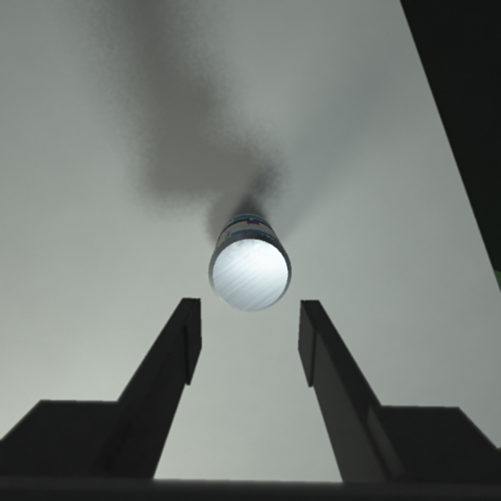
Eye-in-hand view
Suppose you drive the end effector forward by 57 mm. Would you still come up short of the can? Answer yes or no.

yes

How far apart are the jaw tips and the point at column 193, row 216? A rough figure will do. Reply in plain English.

Looks like 233 mm.

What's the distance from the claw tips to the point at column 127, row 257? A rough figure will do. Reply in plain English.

The point at column 127, row 257 is 268 mm away.

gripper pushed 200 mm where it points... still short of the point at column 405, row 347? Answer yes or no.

yes

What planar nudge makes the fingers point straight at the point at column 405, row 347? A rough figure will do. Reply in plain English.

Approximately 208 mm right and 157 mm down.

